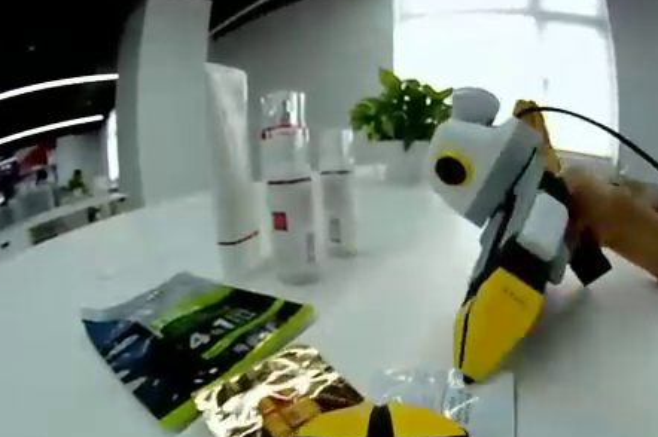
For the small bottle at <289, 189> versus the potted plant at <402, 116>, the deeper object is the potted plant.
